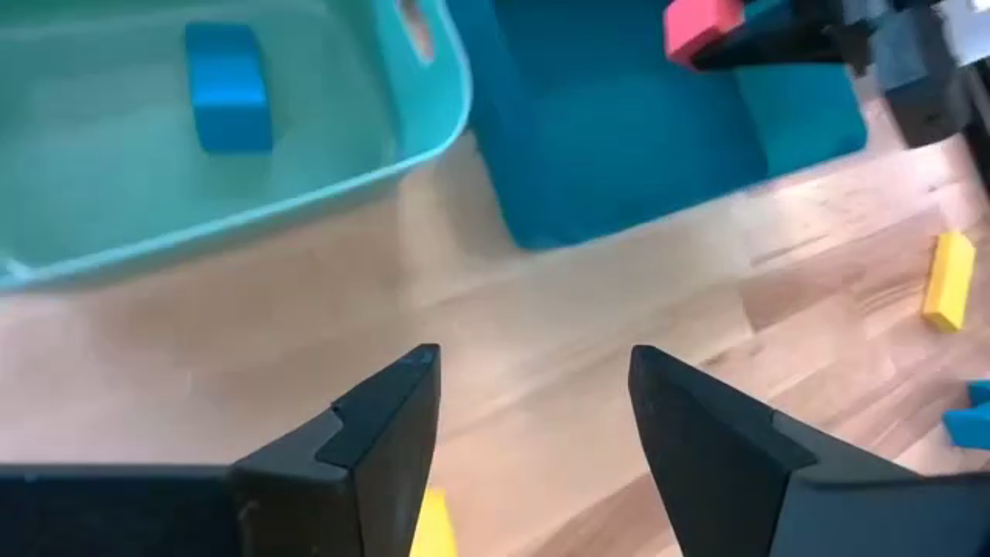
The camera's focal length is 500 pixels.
Tell me the sideways distance I'd have to cover to line up with the blue block @ (232, 110). Use centimeters. Reply in plain English.
Approximately 12.7 cm left.
Does the end effector need a leftward or rightward shift to align with the teal bin @ (115, 187)? Reply in plain English.
Going by the photo, left.
Is the blue block @ (232, 110) beyond where the jaws end up after a 25 cm advance along their pointing direction? Answer yes or no.
No
How far away along the pointing direction is the teal bin @ (115, 187) from the gripper fingertips? Use centimeters. Reply in plain English.
Looks like 12.1 cm.
